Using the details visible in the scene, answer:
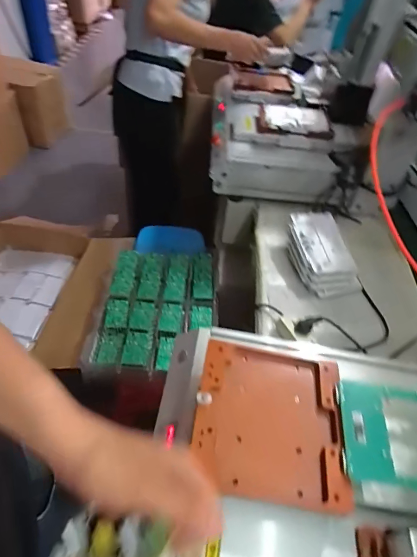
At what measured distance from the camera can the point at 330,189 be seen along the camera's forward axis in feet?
3.530

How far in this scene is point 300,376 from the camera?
1.788 ft

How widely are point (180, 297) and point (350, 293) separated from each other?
0.500m

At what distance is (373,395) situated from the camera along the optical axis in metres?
0.524

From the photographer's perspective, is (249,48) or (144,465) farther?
(249,48)

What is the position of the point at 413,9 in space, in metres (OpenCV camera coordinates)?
(0.490, -0.639, 0.875)

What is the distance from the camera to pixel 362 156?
1124 millimetres

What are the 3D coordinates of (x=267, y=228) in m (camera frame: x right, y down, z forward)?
(0.172, -0.146, 1.069)

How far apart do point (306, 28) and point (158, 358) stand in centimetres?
203.0

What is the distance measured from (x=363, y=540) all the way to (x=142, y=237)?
1191 mm

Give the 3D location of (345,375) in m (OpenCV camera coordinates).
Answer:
(0.233, 0.164, 0.622)

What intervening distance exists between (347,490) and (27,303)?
1280mm

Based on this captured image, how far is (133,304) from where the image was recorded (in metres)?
1.109

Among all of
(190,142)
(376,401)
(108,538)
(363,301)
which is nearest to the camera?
(108,538)

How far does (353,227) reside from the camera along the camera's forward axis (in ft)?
3.588

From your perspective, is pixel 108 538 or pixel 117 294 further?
pixel 117 294

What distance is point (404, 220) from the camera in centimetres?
111.7

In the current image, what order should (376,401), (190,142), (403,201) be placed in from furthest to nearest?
(190,142)
(403,201)
(376,401)

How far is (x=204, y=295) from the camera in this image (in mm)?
1155

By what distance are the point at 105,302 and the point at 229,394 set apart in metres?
0.694

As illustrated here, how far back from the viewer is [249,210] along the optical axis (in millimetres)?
1170

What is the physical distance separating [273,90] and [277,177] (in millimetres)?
407

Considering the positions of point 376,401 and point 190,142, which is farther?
point 190,142
